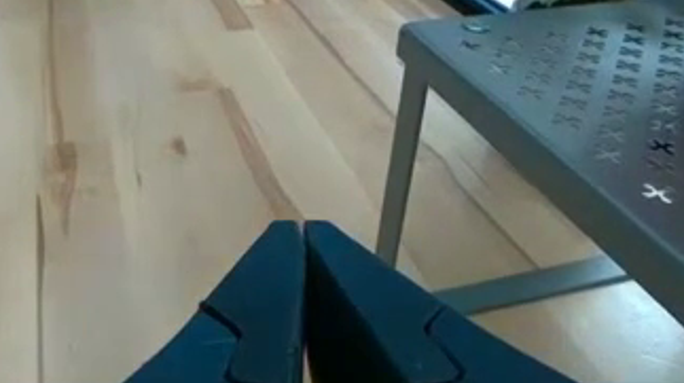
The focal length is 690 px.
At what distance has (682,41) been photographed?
0.236 m

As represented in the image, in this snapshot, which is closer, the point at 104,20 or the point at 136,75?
the point at 136,75

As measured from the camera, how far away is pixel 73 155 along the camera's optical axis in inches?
15.39

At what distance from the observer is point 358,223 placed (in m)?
0.365

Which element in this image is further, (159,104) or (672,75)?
(159,104)

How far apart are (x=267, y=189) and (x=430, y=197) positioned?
0.089m

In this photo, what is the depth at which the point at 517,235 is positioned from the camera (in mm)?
368

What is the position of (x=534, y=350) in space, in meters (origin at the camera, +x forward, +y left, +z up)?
(0.307, -0.079, -0.066)

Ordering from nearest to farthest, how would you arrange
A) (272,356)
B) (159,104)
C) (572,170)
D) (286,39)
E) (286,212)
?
(272,356) < (572,170) < (286,212) < (159,104) < (286,39)

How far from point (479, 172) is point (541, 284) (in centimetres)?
9.3

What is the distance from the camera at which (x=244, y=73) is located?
0.495 m

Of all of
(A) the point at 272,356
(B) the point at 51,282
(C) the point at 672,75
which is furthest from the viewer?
(B) the point at 51,282

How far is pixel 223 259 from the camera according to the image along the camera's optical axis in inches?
13.08

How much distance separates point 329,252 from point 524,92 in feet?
0.406

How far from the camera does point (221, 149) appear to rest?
0.411 metres

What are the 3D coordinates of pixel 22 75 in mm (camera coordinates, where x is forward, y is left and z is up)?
(468, 230, 83)

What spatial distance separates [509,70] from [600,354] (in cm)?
15.3

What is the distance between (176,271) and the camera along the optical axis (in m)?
0.322

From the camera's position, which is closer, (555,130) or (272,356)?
(272,356)

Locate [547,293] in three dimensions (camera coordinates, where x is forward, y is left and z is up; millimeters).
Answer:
(334, -92, -45)

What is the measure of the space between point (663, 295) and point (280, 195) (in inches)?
9.81

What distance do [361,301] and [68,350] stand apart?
0.779 feet

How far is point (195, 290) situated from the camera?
313mm
